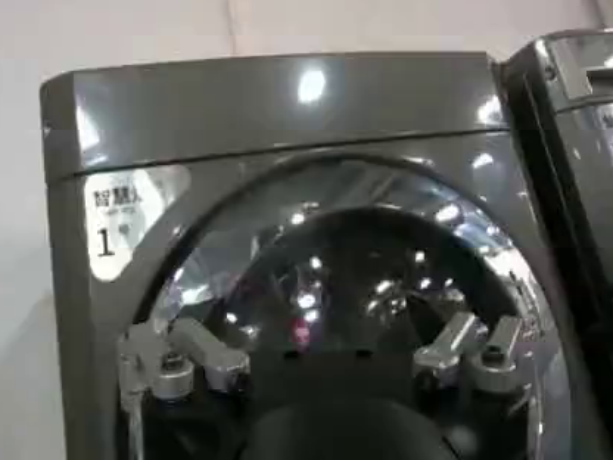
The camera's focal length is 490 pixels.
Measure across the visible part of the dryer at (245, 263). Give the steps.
True span ~ 63.9 cm
Edge pixels: (53, 271), (547, 253)
Span in the image = sqrt((547 - 53)**2 + (271 - 253)**2) = 494 px
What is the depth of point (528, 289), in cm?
62.6
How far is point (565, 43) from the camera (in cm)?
78.4
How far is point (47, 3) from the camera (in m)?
1.278
